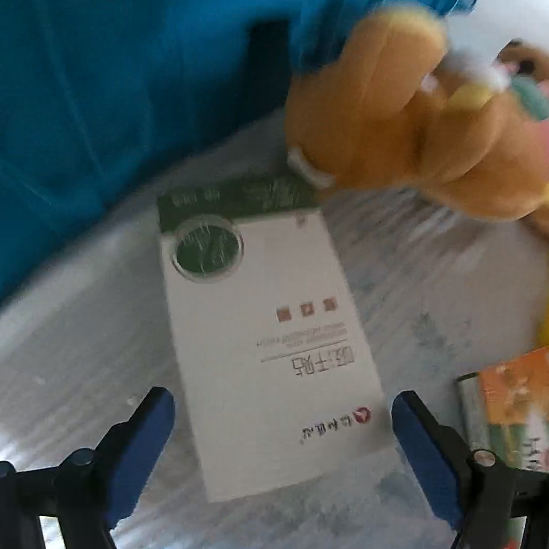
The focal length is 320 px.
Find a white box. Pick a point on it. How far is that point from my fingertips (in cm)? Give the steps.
Where the fingertips would meet: pixel (279, 388), depth ≈ 13.1 cm
White box: pixel (271, 345), depth ≈ 11.8 cm
Forward = object depth - fingertip depth = 11.8 - 13.1 = -1.3 cm
Right of the fingertips ≈ -0.3 cm
Down from the fingertips ≈ -2.0 cm
Total distance = √(forward² + right² + down²) = √((-1.3)² + (-0.3)² + (-2.0)²) = 2.4 cm
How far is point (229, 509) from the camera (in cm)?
13.0
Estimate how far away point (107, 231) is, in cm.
17.2
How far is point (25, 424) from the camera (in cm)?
12.7
